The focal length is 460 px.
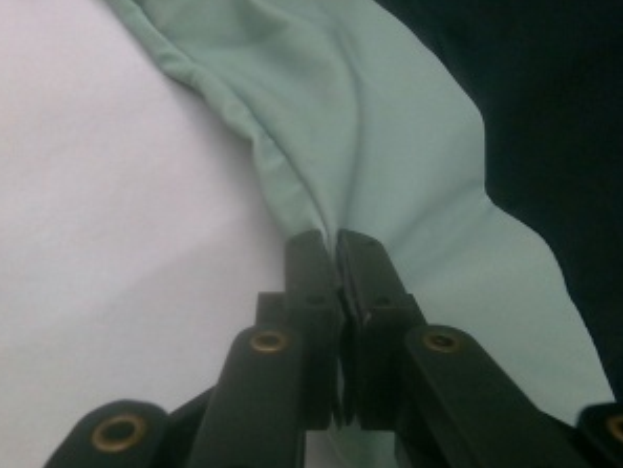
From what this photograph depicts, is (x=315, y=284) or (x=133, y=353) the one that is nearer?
(x=315, y=284)

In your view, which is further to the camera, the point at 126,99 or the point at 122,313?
the point at 126,99

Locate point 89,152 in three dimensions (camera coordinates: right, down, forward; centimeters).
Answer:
(-6.8, -2.5, 13.5)

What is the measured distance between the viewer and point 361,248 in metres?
0.096

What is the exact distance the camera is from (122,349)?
0.381ft

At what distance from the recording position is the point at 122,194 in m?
0.132

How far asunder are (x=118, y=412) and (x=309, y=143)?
85mm

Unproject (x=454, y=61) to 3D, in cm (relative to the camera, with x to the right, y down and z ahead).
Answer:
(5.5, -6.7, 18.1)

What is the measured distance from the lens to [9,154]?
0.427ft

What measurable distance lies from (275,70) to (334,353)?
0.101 meters

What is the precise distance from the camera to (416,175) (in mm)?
138

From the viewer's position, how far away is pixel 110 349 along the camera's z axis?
0.379 ft

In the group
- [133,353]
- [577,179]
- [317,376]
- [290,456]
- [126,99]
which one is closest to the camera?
[290,456]

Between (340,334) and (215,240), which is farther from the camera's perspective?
(215,240)

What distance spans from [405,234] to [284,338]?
2.62 inches

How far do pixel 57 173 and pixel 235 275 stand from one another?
6.1 cm

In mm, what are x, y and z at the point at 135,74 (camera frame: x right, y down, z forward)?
(-59, -53, 149)

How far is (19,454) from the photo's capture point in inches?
4.05

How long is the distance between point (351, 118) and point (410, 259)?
0.143 feet

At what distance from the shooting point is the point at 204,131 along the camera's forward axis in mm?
144

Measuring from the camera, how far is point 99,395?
111 millimetres

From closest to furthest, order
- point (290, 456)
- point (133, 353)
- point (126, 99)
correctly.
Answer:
point (290, 456) < point (133, 353) < point (126, 99)

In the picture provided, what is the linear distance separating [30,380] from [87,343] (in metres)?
0.016
